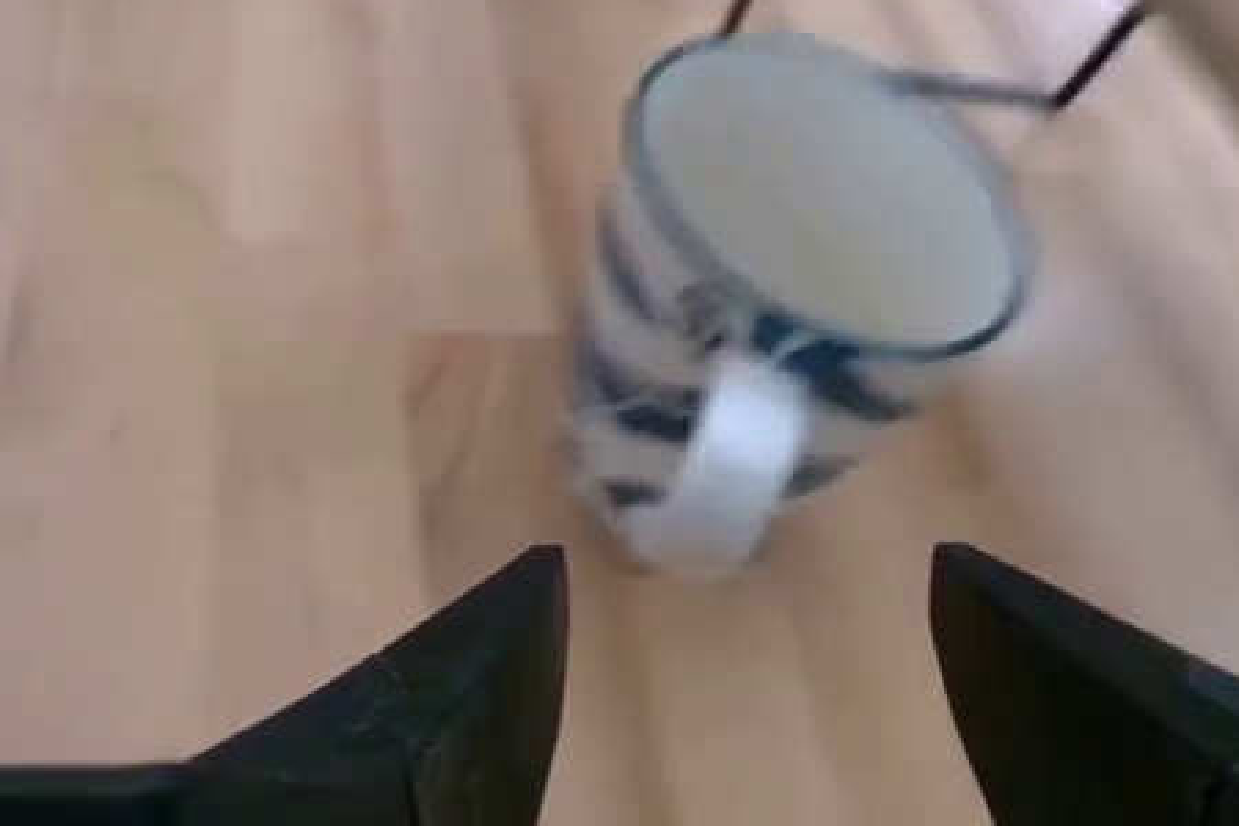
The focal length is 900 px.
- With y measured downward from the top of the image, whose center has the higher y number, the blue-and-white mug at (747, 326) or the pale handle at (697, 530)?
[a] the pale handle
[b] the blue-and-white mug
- [a]
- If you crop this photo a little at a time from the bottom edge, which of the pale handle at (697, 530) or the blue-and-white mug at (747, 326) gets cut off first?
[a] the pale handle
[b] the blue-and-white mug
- [a]
